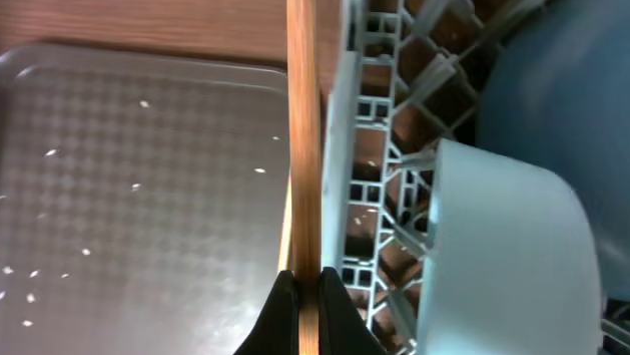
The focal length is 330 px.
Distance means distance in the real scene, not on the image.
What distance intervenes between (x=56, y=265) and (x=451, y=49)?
0.39m

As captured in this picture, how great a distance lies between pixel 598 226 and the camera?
0.536 ft

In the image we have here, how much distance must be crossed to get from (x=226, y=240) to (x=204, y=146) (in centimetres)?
8.2

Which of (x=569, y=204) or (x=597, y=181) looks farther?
(x=597, y=181)

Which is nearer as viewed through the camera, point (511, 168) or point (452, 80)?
point (511, 168)

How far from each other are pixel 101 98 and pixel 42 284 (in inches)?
6.91

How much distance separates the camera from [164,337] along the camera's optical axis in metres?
0.28

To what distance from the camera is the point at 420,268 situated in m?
0.26

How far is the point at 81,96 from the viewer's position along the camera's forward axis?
28.5 centimetres

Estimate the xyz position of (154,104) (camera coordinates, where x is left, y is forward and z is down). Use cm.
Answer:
(14.0, 28.1, -6.4)

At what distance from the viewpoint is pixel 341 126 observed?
18.0cm

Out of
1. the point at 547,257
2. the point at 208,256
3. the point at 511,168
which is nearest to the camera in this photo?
the point at 547,257

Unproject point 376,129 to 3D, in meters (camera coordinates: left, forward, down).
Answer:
(-0.049, 0.263, -0.038)

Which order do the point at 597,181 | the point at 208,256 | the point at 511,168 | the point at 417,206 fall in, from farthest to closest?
the point at 208,256 → the point at 417,206 → the point at 597,181 → the point at 511,168

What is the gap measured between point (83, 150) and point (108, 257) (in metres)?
0.10

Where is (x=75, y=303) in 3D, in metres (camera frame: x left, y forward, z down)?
(0.214, 0.286, 0.113)

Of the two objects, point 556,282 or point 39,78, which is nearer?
point 556,282

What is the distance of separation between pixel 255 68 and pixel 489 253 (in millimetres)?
232

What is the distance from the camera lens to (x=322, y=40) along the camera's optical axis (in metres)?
0.28

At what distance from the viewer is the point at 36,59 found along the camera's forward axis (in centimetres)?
28.7

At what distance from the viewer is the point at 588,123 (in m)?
0.16

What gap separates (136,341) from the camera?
0.28 meters

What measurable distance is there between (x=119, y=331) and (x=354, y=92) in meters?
0.29
